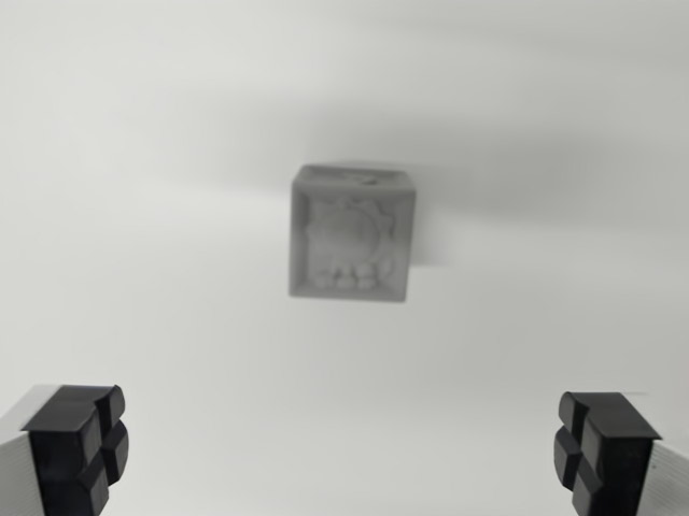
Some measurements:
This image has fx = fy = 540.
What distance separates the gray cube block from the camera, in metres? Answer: 0.242
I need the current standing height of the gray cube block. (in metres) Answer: 0.051
